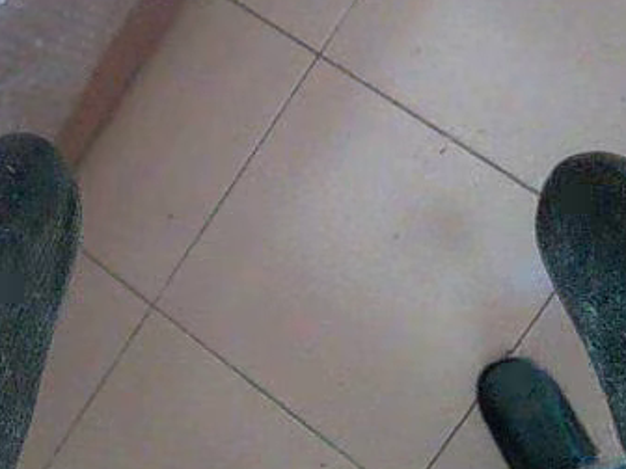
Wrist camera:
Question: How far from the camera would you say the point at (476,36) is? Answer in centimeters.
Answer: 69.4 centimeters, roughly.

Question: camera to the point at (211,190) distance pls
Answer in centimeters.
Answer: It's 74.3 centimeters away.

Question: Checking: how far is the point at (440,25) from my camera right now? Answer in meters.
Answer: Approximately 0.699 meters.

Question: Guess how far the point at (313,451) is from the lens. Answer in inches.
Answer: The camera is 28.5 inches from the point at (313,451).

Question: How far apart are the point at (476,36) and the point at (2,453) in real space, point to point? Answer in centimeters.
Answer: Around 67.6 centimeters.

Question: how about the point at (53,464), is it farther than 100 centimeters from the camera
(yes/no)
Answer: No

